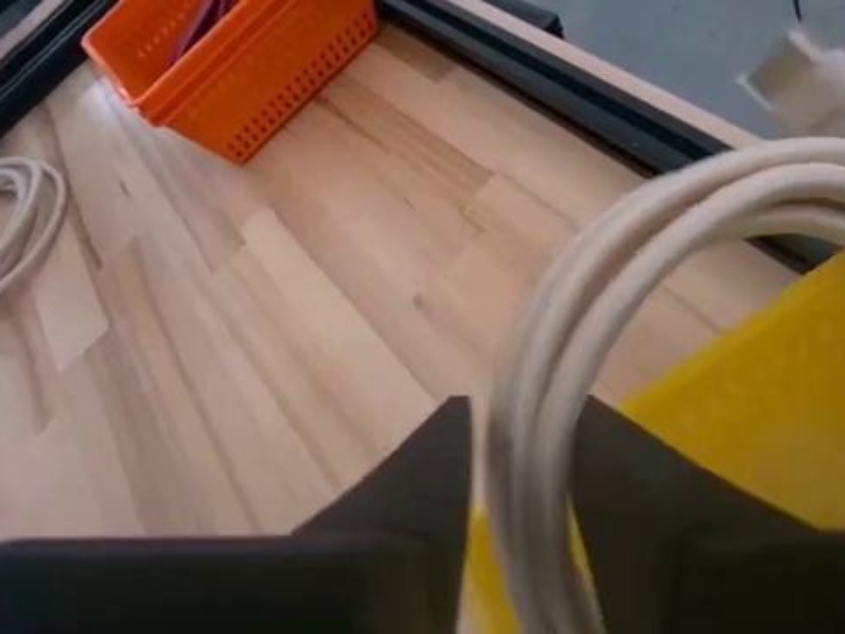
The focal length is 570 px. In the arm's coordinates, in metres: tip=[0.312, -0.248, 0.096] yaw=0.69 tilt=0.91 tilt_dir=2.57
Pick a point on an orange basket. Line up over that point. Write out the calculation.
Orange basket: at (235, 64)
Spot straight below the gripper: (522, 417)
Gap right in the image ≈ -0.163 m
Gap up in the image ≈ 0.232 m
Image right, in the arm's axes = (cos(yaw), sin(yaw)) = (cos(0.69), sin(0.69)) = (0.771, 0.637)
Image up, in the arm's axes = (-sin(yaw), cos(yaw)) = (-0.637, 0.771)
Move = gap right * image right + gap up * image up = -0.163 * (0.771, 0.637) + 0.232 * (-0.637, 0.771) = (-0.273, 0.075) m
New position = tip + move = (0.312, -0.248) + (-0.273, 0.075) = (0.039, -0.173) m
Distance to move = sqrt((-0.273)^2 + 0.075^2) = 0.283 m
Lined up already (within 0.02 m)? 0.283 >= 0.02, so no
